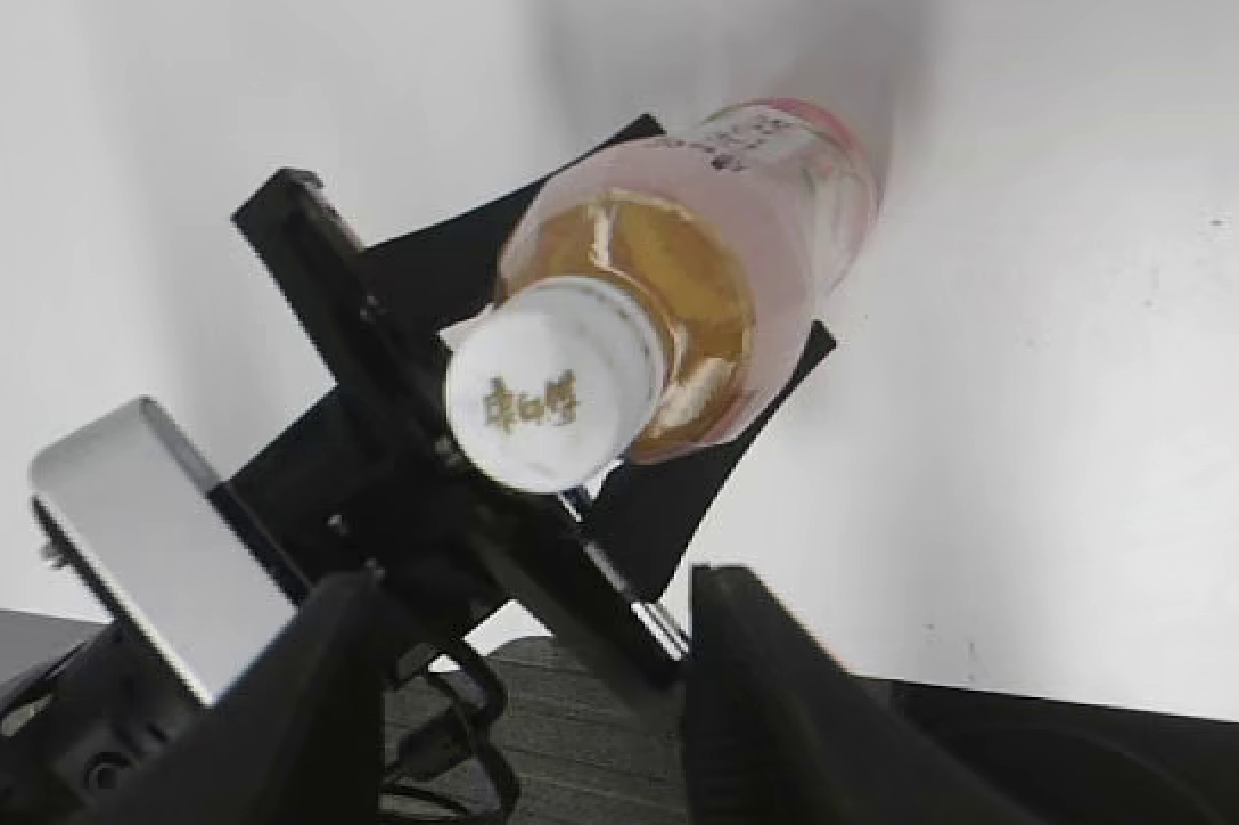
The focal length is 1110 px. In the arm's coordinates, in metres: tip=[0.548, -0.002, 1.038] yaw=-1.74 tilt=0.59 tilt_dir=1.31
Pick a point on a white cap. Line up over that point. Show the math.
White cap: at (552, 390)
Where the gripper would land: (1018, 227)
Offset right in the picture ≈ -0.023 m
Offset up in the picture ≈ 0.013 m (measured in the arm's xy plane; from this camera angle, the point appears below the landing spot)
Picture right, in the arm's axes = (cos(yaw), sin(yaw)) = (cos(-1.74), sin(-1.74)) = (-0.168, -0.986)
Picture up, in the arm's axes = (-sin(yaw), cos(yaw)) = (0.986, -0.168)
Move = offset right × picture right + offset up × picture up = -0.023 × (-0.168, -0.986) + 0.013 × (0.986, -0.168) = (0.017, 0.020) m
Goal = tip + move = (0.548, -0.002) + (0.017, 0.020) = (0.565, 0.018) m
Length of the move = √(0.017² + 0.020²) = 0.026 m
Lined up before the move (within 0.02 m)? 0.026 ≥ 0.02, so no
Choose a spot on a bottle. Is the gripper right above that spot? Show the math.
Bottle: at (668, 267)
Where the gripper would land: (1018, 227)
Offset right in the picture ≈ -0.026 m
Offset up in the picture ≈ 0.022 m (measured in the arm's xy plane; from this camera angle, the point appears below the landing spot)
Picture right, in the arm's axes = (cos(yaw), sin(yaw)) = (cos(-1.74), sin(-1.74)) = (-0.168, -0.986)
Picture up, in the arm's axes = (-sin(yaw), cos(yaw)) = (0.986, -0.168)
Move = offset right × picture right + offset up × picture up = -0.026 × (-0.168, -0.986) + 0.022 × (0.986, -0.168) = (0.026, 0.022) m
Goal = tip + move = (0.548, -0.002) + (0.026, 0.022) = (0.574, 0.020) m
Length of the move = √(0.026² + 0.022²) = 0.034 m
Lined up (within 0.02 m)? 0.034 ≥ 0.02, so no
